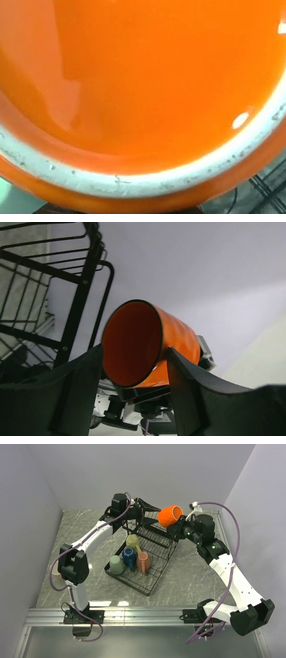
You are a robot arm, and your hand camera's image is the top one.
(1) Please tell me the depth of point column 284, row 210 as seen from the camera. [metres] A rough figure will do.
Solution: Roughly 0.40 m.
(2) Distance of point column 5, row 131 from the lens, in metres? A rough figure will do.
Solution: I'd estimate 0.07 m.
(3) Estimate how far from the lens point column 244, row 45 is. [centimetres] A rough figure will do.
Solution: About 8 cm from the camera.
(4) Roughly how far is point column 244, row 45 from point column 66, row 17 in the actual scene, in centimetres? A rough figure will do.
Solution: Estimated: 4 cm.
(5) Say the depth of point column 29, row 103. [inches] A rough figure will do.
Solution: It's roughly 3 in from the lens.
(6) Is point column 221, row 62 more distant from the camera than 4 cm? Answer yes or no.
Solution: Yes
